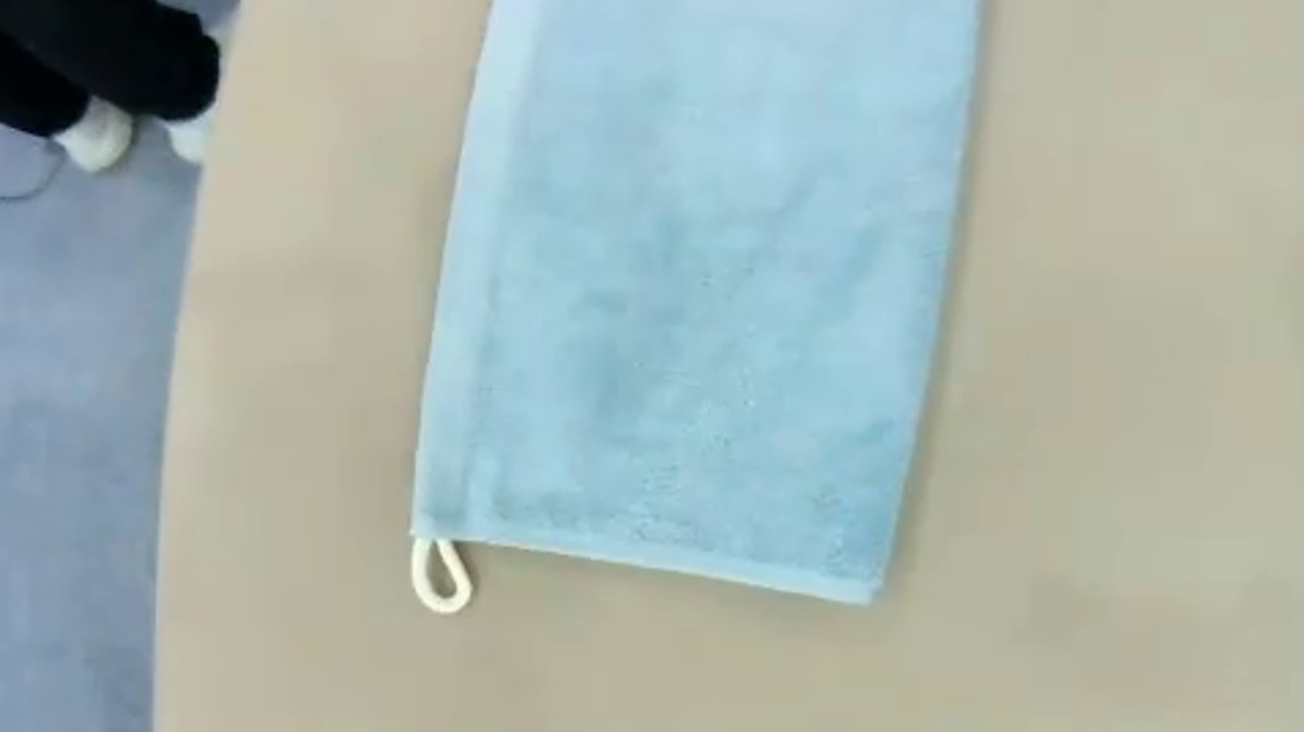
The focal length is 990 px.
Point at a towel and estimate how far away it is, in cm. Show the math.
Position in the image: (712, 165)
Edges: (457, 188), (947, 255)
Apparent size = √((947 − 457)² + (255 − 188)²) = 495 px
Real size ≈ 17.8 cm
Depth = focal length × real size ÷ apparent size = 990 × 17.8 ÷ 495 = 35.6 cm
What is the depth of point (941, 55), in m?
0.327
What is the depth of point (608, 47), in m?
0.336
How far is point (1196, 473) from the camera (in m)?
0.332
